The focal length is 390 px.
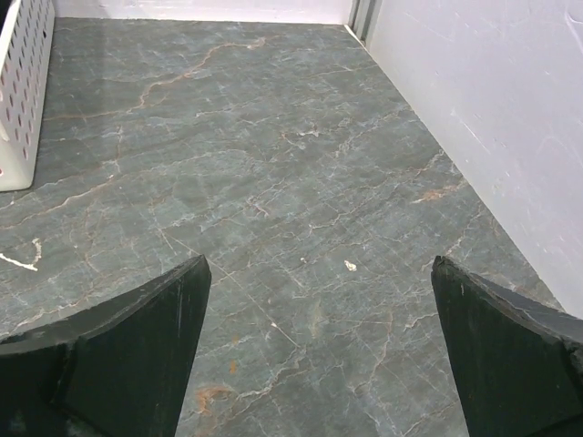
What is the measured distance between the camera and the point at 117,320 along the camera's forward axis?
89mm

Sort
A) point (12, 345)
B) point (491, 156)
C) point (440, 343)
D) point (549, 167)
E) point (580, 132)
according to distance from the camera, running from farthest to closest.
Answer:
1. point (491, 156)
2. point (549, 167)
3. point (580, 132)
4. point (440, 343)
5. point (12, 345)

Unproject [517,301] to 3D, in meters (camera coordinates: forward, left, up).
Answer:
(0.093, -0.056, -0.021)

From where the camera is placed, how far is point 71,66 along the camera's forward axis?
1.293 ft

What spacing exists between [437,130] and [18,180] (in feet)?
1.274

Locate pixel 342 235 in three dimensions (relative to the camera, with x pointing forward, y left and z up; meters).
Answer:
(0.297, -0.040, -0.013)

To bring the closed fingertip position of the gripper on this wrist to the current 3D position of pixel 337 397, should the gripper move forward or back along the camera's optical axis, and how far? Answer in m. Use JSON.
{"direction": "forward", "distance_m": 0.072}

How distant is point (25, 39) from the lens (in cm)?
30.3

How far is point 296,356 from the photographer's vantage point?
234mm

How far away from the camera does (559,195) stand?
0.305 m

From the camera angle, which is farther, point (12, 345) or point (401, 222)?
point (401, 222)

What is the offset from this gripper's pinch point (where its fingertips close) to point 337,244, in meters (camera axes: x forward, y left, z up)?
(0.142, -0.024, -0.002)

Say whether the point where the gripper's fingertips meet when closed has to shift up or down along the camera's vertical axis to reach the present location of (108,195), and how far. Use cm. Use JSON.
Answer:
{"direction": "up", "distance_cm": 3.4}

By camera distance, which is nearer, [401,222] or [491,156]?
[401,222]

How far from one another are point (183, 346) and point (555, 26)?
0.345 meters

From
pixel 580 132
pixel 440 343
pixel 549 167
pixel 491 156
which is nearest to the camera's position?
pixel 440 343

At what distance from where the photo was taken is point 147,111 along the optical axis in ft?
1.194

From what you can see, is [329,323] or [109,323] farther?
[329,323]

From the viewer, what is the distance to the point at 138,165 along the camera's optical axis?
31.9cm

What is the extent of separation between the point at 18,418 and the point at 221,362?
173 millimetres

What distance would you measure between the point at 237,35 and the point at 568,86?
0.358m

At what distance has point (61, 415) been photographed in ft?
0.228

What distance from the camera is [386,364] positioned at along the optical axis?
9.27 inches

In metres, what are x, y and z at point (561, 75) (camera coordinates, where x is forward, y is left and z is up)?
(0.288, -0.211, 0.112)

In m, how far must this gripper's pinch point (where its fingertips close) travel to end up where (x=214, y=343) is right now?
0.116

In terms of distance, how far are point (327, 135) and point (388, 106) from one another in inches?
3.72

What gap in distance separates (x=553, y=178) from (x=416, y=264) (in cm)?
14.2
